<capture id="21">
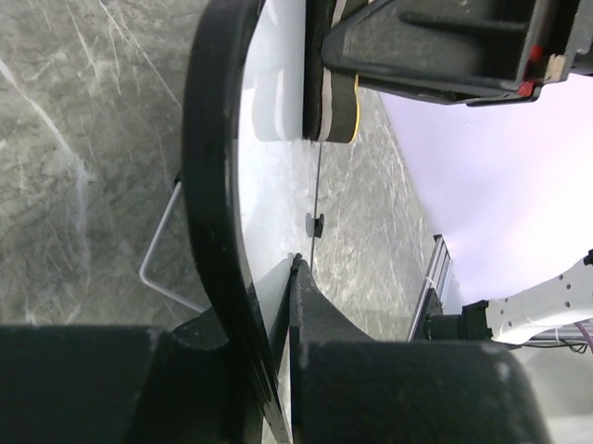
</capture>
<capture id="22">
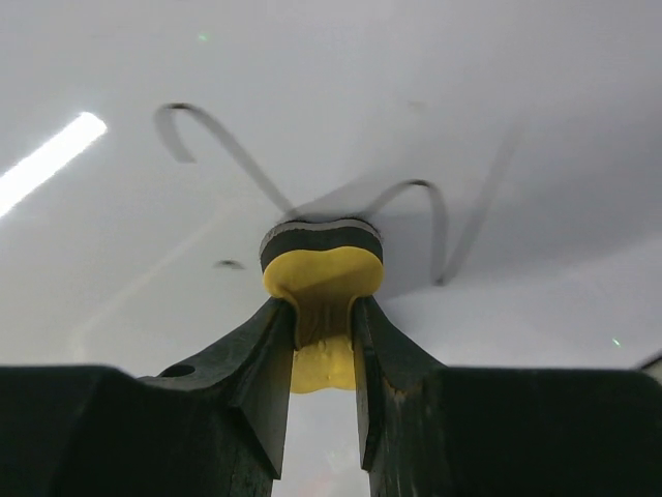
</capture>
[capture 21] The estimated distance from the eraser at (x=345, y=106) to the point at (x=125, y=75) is 21.2 centimetres.
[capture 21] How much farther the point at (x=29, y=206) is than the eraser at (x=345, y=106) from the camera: 6.1 centimetres.
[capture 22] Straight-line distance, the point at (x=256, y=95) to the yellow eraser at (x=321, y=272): 5.2 centimetres.
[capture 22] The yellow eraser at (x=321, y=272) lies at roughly 12.1 centimetres from the camera.
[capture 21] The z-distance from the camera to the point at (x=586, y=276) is 42.1 centimetres.
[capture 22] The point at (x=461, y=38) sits 10.0 centimetres from the camera.
